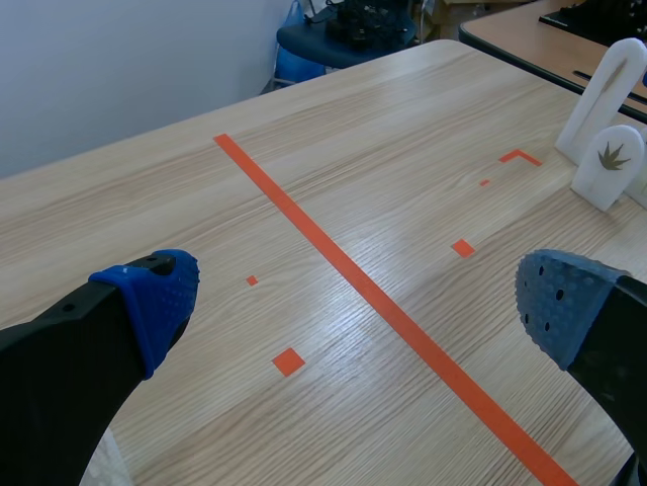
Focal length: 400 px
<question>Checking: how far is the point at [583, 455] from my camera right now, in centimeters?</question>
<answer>~29cm.</answer>
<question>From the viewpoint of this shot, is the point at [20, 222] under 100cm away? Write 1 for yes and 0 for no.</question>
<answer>1</answer>
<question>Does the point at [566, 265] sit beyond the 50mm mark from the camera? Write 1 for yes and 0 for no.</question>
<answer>1</answer>
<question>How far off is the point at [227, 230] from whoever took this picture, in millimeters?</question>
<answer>~421mm.</answer>
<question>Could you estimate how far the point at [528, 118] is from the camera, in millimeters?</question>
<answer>~595mm.</answer>
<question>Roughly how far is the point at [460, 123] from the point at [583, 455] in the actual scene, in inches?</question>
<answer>~18in.</answer>
